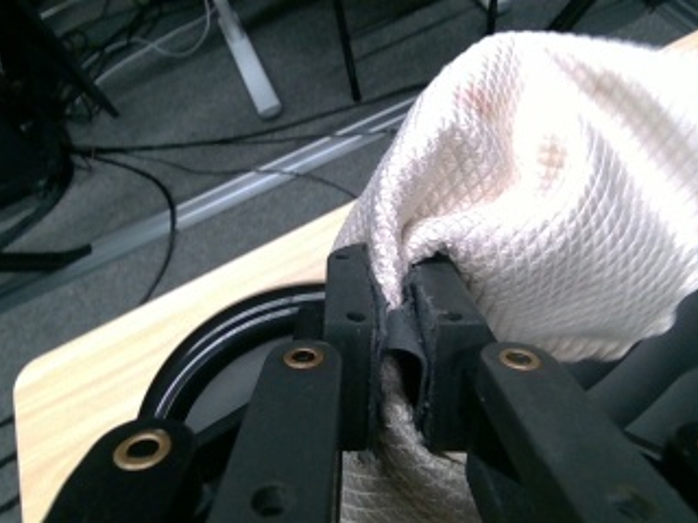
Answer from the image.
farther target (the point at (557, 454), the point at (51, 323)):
the point at (51, 323)
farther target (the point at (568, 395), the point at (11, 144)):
the point at (11, 144)
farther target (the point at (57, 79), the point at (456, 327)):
the point at (57, 79)
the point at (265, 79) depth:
1401 mm
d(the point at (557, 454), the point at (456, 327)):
27 mm
